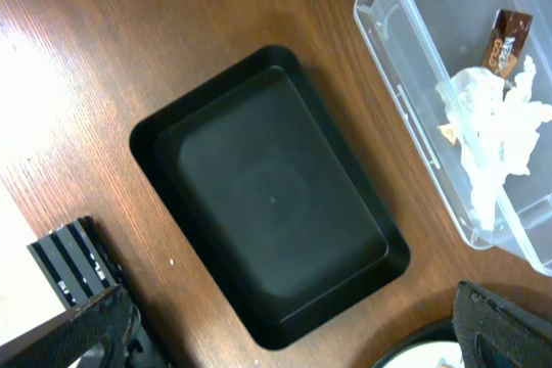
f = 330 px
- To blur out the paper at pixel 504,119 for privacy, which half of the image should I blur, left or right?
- Right.
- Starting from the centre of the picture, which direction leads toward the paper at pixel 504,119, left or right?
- Right.
